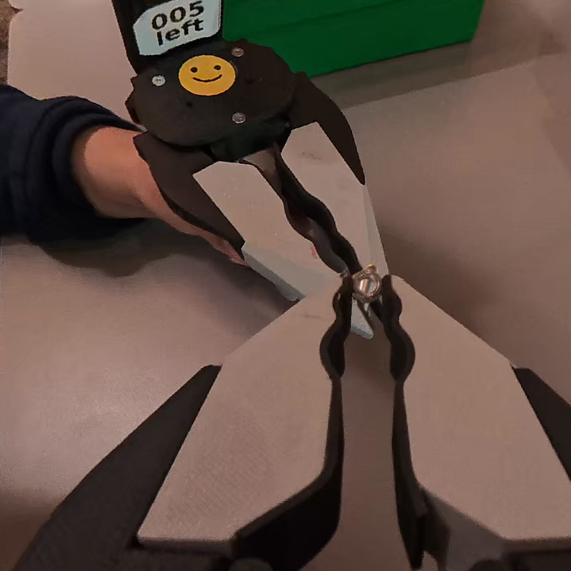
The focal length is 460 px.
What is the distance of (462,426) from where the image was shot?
0.246 ft

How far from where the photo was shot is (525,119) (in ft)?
1.181

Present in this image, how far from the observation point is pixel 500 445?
0.070m

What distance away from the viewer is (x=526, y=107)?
14.44 inches

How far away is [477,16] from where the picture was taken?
1.312 ft

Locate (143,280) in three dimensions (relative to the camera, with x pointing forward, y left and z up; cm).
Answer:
(33.9, 9.0, 0.0)

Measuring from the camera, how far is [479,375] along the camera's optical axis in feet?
0.283

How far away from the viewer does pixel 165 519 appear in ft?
0.222

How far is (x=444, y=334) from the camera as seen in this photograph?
10.0cm

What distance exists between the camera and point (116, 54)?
0.483 m
